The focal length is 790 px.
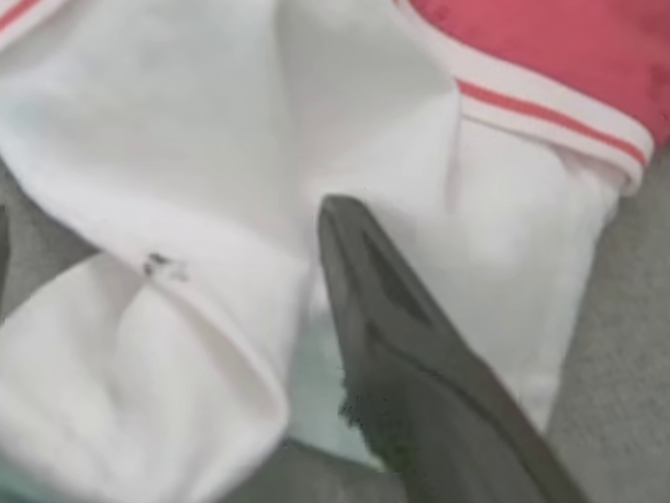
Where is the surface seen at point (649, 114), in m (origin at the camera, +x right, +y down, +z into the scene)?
(0.062, -0.028, 0.172)

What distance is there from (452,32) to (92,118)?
0.08 meters

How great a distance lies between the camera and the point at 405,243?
118mm

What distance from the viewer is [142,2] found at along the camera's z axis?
106mm

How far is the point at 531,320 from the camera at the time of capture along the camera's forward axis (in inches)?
5.22

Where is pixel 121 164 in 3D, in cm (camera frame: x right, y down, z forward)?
(-3.0, -1.2, 11.0)

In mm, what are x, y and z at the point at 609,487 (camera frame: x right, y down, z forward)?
(41, 36, 138)

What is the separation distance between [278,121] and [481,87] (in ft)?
0.15

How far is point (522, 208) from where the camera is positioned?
0.13 meters

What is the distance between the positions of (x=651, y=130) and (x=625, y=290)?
34 mm

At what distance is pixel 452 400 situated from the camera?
0.270ft

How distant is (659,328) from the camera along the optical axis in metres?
0.16

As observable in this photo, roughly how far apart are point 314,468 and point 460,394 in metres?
0.04

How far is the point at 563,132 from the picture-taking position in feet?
0.48

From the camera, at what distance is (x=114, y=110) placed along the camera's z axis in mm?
109

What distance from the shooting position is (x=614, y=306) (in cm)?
15.8
